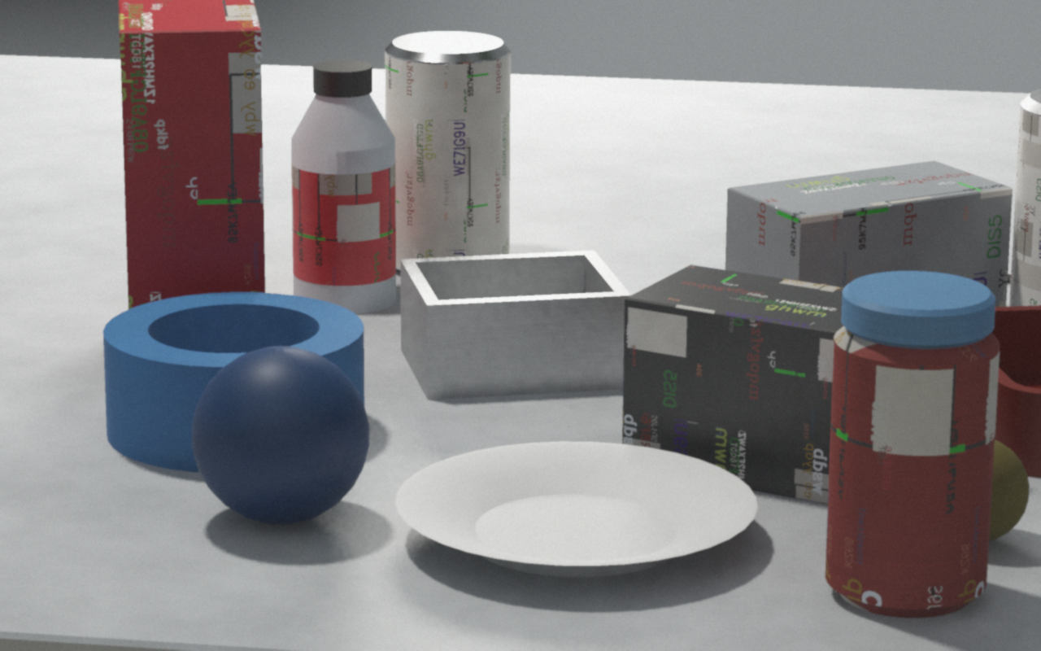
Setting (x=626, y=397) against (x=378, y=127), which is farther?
(x=378, y=127)

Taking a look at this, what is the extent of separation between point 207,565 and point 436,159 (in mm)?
423

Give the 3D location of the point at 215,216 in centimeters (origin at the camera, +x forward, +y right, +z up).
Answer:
(139.9, -14.2, 5.0)

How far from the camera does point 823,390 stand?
124.7 cm

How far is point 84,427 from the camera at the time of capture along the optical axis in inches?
53.17

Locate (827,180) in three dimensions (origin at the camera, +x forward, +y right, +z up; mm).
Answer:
(1483, 151, 72)

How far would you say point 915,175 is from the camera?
1494mm

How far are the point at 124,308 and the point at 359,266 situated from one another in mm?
123

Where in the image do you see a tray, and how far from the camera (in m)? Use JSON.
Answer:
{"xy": [512, 327], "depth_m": 1.390}

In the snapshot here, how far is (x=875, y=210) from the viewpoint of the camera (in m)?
1.435

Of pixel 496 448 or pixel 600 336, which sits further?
pixel 600 336

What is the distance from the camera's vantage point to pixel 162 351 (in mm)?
1300

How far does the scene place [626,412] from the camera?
1.297m

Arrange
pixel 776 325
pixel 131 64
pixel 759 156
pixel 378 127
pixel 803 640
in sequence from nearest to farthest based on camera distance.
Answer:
pixel 803 640
pixel 776 325
pixel 131 64
pixel 378 127
pixel 759 156

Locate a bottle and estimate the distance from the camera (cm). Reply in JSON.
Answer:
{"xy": [344, 193], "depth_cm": 150.6}

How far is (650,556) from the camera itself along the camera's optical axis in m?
1.164

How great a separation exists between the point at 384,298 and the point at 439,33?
0.519 feet

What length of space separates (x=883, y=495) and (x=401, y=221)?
51.3 centimetres

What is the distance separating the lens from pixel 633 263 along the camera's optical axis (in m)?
1.622
